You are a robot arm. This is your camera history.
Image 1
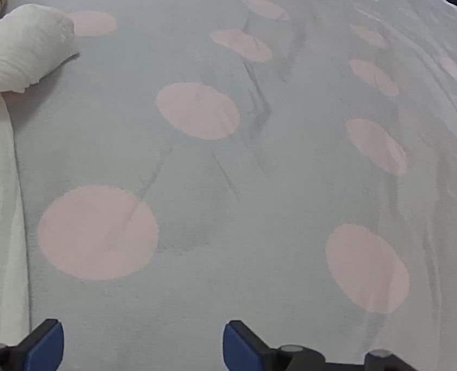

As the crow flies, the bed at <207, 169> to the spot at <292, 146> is 3.4 inches.
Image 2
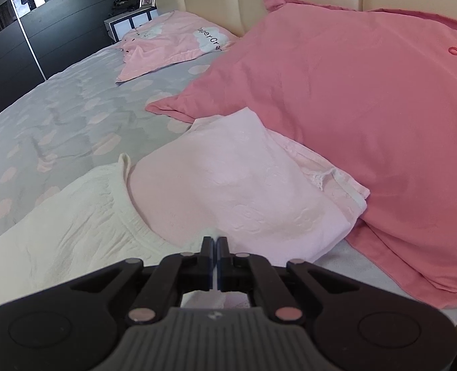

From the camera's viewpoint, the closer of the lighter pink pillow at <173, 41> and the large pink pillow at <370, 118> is the large pink pillow.
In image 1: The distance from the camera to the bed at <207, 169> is 11.6 inches.
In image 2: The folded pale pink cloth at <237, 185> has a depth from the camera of 11.4 inches.
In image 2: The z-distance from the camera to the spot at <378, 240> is 10.7 inches.
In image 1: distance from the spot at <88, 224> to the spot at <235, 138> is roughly 5.6 inches
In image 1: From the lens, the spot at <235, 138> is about 12.9 inches away.
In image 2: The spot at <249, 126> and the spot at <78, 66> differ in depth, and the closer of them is the spot at <249, 126>.
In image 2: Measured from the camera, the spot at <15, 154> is 23.0 inches away.
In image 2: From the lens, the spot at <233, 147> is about 12.9 inches away.
